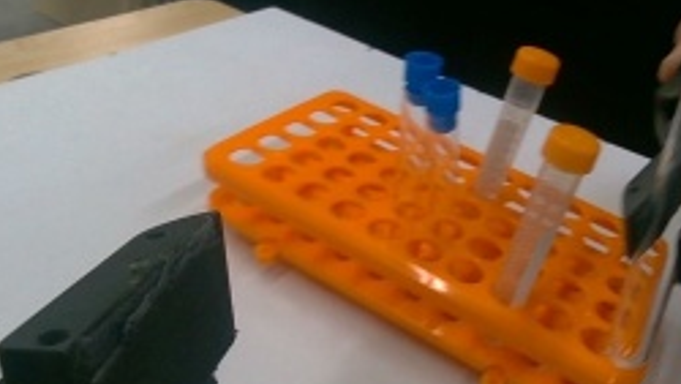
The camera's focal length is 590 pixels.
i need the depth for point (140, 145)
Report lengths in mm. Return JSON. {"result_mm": 412}
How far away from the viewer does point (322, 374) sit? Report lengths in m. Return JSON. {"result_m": 0.273}
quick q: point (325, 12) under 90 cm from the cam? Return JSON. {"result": false}
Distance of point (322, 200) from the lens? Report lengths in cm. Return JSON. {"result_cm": 30.2}
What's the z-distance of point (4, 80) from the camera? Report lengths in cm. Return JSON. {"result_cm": 49.9}
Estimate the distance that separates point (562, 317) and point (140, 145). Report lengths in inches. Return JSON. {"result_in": 11.5}
